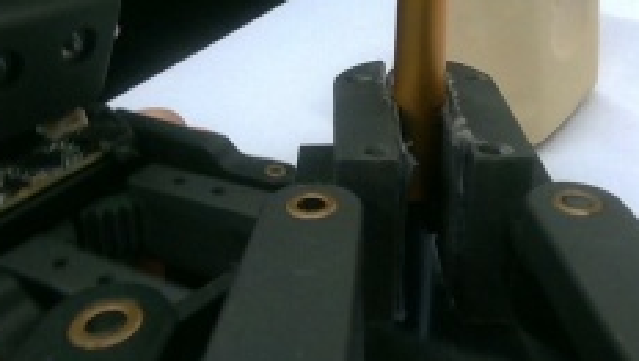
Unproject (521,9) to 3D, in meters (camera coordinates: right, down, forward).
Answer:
(0.088, -0.074, 0.250)

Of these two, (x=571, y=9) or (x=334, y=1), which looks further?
(x=334, y=1)

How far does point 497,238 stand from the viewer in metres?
0.081

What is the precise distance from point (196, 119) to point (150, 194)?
0.972 ft

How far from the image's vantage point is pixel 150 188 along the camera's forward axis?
0.138 m

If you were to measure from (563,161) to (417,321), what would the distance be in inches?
9.10

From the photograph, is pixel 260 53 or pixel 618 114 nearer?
pixel 618 114

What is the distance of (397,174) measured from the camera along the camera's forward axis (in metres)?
0.080

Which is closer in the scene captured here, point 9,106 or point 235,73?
point 9,106

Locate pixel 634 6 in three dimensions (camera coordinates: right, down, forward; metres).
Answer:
(0.216, -0.118, 0.385)

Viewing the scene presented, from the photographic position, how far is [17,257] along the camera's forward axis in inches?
4.46

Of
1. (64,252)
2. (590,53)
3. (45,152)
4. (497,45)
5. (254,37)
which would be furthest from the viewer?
(254,37)

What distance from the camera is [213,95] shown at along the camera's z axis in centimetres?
45.0

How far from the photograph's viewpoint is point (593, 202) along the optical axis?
0.075 m

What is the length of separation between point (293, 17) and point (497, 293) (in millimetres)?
463

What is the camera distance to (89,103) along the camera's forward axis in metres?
0.150

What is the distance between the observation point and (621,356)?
0.051 m

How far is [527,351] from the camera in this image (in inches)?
2.92

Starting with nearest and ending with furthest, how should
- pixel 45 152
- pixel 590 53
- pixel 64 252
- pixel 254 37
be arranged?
1. pixel 64 252
2. pixel 45 152
3. pixel 590 53
4. pixel 254 37

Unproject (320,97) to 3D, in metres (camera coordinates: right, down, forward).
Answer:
(0.002, -0.057, 0.409)

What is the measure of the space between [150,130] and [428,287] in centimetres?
9.0

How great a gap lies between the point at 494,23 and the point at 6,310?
21.9cm
